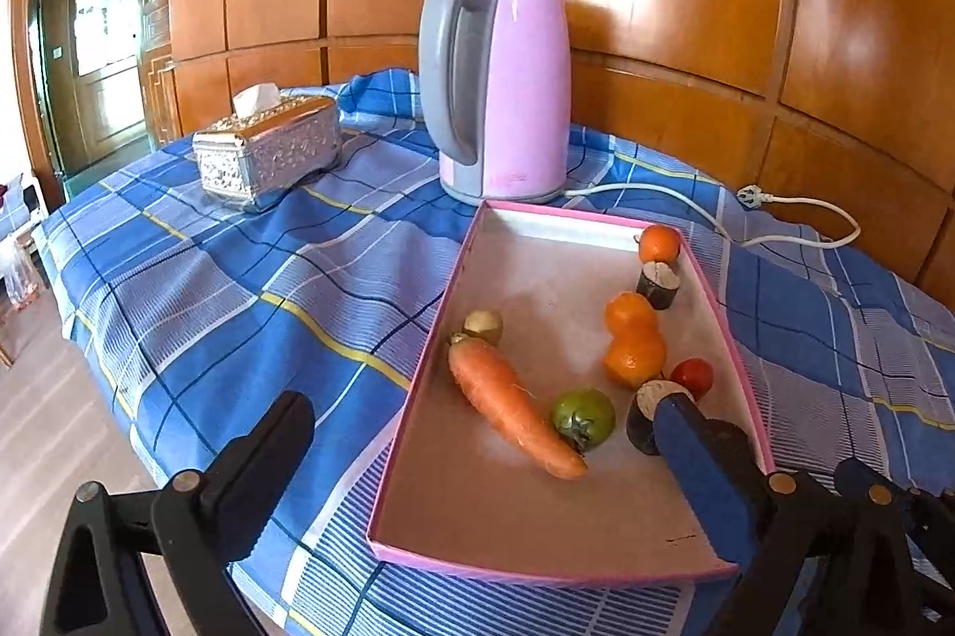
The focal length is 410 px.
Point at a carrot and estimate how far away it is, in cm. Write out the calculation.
Position in the image: (485, 375)
Edge pixels: (492, 426), (530, 397)
Size in the image = √((530 - 492)² + (426 - 397)²) = 48 px
Actual size ≈ 2.3 cm
Distance from the camera = focal length · actual size / size in the image = 410 · 2.3 / 48 = 19.6 cm
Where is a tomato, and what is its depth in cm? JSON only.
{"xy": [584, 415], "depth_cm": 18.4}
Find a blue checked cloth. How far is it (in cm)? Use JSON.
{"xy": [197, 310], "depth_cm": 26.6}
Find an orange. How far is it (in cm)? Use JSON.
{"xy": [628, 313], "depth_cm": 25.0}
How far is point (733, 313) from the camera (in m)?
0.30
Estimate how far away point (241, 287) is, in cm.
29.5
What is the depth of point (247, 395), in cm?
20.7
